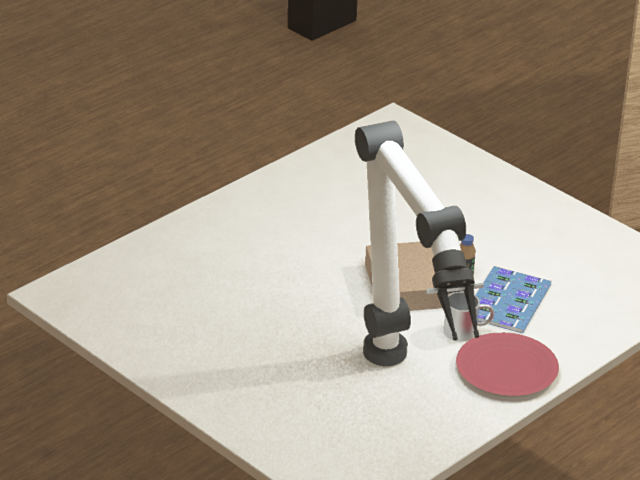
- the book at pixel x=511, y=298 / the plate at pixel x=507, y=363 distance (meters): 0.24
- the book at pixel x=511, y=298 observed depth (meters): 4.89
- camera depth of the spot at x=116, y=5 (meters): 7.31
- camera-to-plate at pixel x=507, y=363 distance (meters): 4.70
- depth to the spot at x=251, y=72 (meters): 6.96
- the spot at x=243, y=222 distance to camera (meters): 5.14
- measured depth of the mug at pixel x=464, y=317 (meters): 4.73
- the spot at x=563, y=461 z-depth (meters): 5.38
